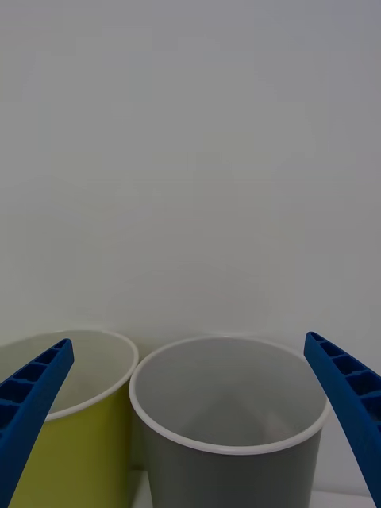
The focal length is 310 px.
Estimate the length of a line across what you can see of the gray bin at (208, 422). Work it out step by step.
Real size ≈ 15.5 cm
Edges: (143, 422), (323, 422)
Apparent size = 323 - 143 = 180 px
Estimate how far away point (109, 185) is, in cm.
42.4
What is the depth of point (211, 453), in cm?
23.5
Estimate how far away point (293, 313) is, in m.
0.413
